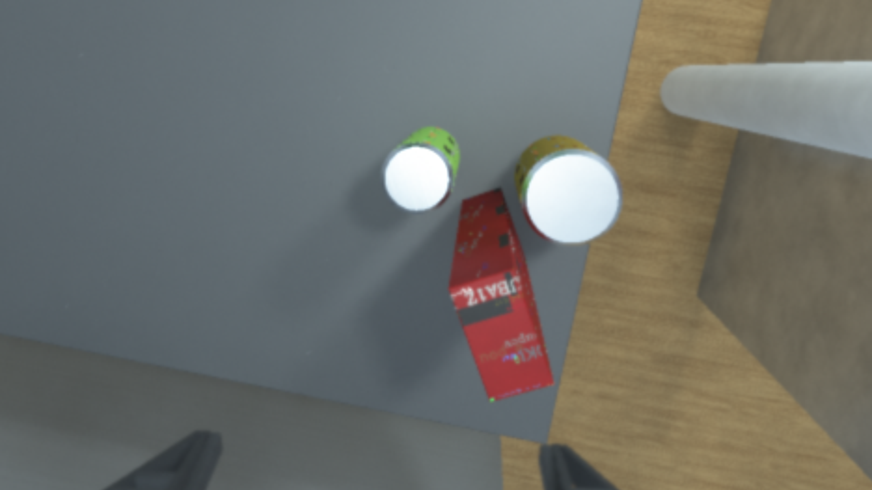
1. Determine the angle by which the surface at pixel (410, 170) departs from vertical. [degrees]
90
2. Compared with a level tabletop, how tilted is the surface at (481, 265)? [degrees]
90
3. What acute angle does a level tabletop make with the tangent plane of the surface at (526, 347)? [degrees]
0
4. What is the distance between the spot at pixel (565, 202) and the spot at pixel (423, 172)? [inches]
4.3
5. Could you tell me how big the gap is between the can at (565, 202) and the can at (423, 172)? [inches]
2.0
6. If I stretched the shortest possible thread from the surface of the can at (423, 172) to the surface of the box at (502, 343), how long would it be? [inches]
0.9
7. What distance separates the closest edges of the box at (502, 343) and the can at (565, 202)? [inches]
0.5
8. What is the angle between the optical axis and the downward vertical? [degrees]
16
